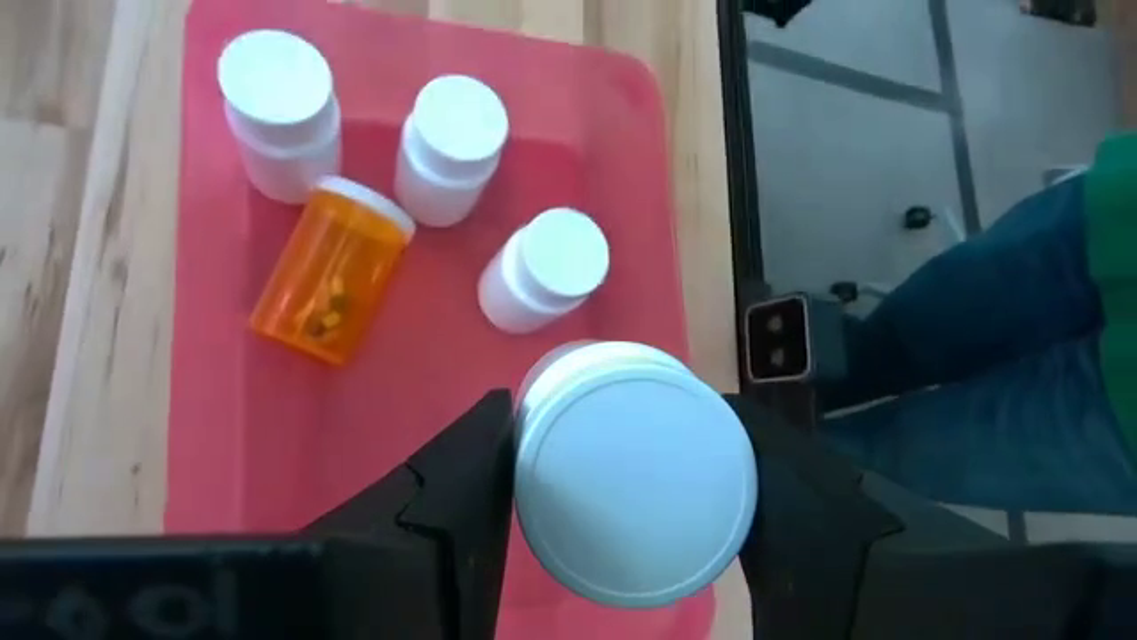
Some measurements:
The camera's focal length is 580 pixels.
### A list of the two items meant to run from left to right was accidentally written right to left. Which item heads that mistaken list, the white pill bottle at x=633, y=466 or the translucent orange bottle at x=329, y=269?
the white pill bottle

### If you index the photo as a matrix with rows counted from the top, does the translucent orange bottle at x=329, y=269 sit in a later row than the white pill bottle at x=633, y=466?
no

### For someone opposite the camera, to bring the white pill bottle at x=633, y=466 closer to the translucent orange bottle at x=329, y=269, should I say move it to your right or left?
right

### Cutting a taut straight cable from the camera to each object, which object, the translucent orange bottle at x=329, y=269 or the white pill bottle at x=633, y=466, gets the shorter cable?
the white pill bottle

